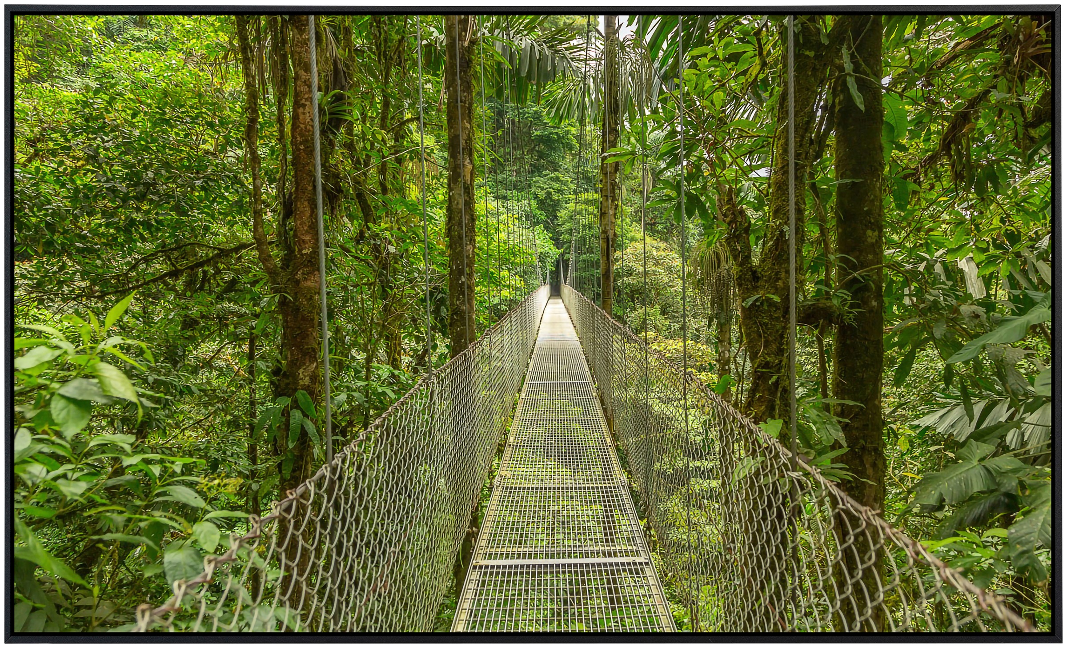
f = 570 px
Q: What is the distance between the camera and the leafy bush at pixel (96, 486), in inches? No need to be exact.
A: 81 inches
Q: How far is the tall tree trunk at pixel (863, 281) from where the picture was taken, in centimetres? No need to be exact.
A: 315 centimetres
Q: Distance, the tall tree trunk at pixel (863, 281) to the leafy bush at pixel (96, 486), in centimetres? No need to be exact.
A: 367 centimetres
